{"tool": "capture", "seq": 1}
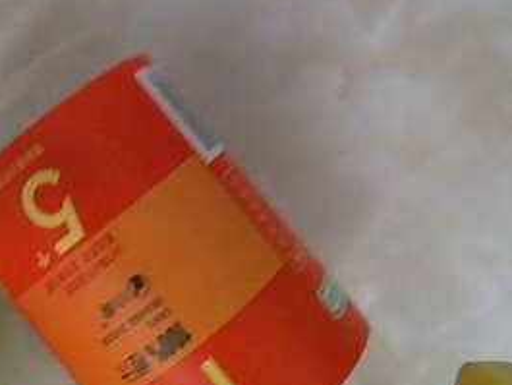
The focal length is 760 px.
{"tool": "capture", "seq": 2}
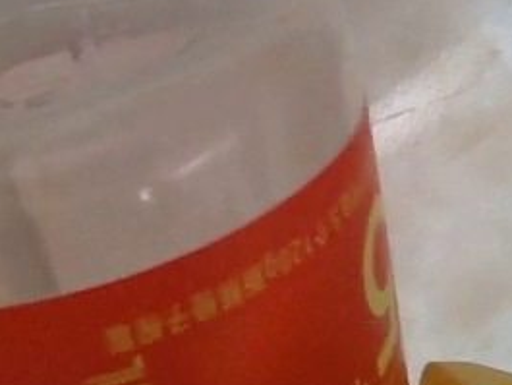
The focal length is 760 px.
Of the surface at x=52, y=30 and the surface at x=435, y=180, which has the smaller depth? the surface at x=52, y=30
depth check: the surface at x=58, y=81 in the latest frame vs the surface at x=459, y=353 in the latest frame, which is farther the surface at x=459, y=353 in the latest frame
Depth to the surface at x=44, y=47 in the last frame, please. 4 in
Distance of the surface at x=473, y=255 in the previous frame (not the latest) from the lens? 8 in
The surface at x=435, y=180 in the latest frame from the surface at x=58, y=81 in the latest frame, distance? 3 in
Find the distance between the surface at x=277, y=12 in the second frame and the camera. 5 in
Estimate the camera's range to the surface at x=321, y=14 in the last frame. 5 in
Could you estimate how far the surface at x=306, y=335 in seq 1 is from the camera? 6 in
